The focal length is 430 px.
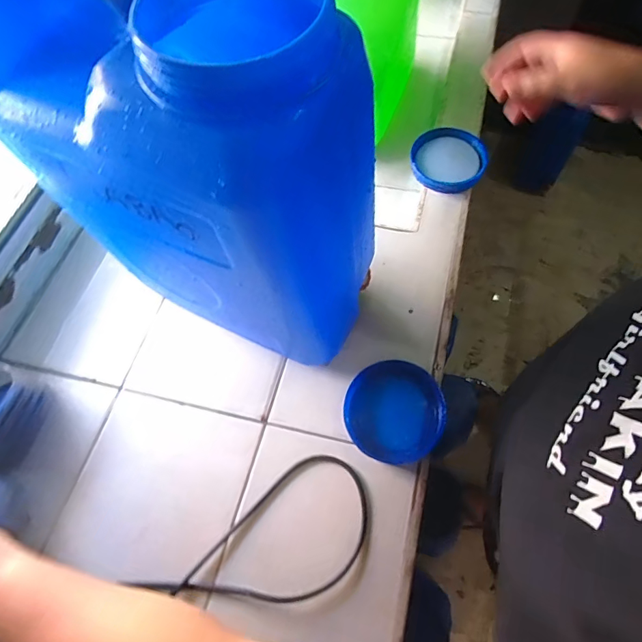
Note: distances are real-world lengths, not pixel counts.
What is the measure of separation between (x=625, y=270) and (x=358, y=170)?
1.496 metres

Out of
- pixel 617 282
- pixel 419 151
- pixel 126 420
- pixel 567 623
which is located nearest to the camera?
pixel 567 623

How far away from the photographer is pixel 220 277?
37.9 cm

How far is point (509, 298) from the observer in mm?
1394

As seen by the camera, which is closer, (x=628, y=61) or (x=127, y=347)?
(x=628, y=61)

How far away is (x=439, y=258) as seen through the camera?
0.628m

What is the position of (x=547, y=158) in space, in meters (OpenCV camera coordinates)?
(0.893, -0.639, 1.567)

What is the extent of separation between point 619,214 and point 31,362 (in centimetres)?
184.5

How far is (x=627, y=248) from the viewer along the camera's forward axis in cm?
148.2

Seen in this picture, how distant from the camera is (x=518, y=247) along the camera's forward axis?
57.96 inches

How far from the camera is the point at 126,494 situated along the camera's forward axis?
21.85 inches

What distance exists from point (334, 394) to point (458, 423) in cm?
53.5

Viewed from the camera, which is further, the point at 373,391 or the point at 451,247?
the point at 451,247

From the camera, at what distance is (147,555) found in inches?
20.48

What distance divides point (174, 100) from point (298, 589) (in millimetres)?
469

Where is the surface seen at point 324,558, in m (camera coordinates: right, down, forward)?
(0.007, 0.257, 0.492)

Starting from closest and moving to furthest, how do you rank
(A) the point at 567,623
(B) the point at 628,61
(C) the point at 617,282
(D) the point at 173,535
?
1. (A) the point at 567,623
2. (B) the point at 628,61
3. (D) the point at 173,535
4. (C) the point at 617,282

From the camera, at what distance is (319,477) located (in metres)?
0.527

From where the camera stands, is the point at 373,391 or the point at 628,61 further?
the point at 373,391

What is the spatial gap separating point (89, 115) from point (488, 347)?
1.293 metres

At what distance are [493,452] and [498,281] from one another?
1.834 feet

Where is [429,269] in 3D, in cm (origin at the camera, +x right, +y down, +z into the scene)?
(16.5, -7.7, 62.4)

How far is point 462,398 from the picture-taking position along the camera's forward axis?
1004mm
